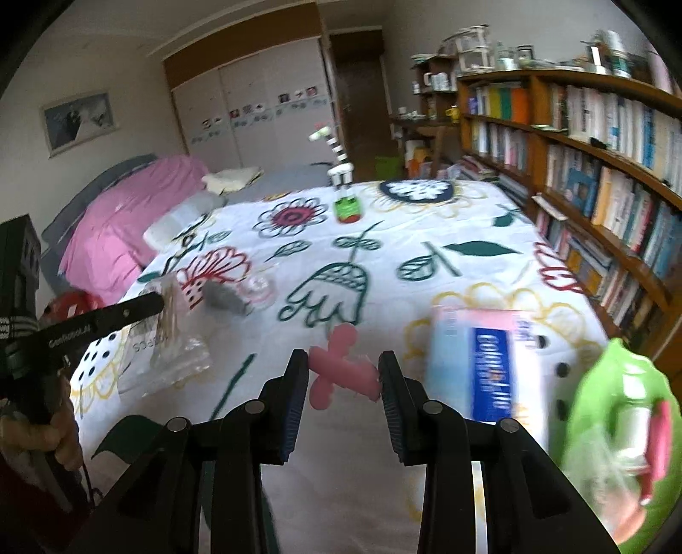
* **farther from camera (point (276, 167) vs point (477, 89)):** point (276, 167)
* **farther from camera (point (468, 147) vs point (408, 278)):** point (468, 147)
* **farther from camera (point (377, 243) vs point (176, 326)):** point (377, 243)
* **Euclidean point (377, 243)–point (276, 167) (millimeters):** 3565
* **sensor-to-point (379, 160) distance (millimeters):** 2806
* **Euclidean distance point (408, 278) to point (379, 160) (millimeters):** 2942
